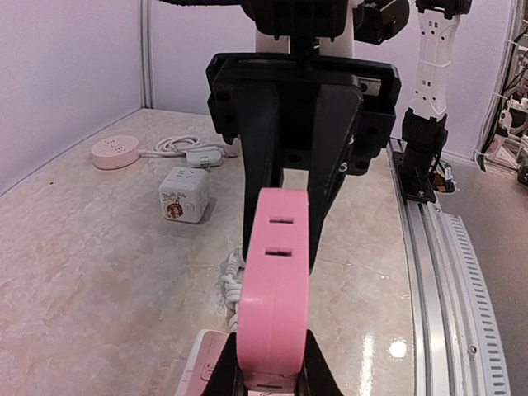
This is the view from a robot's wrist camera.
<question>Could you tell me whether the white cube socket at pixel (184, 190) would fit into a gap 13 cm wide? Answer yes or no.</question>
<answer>yes</answer>
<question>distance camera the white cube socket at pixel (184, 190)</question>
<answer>0.368 m</answer>
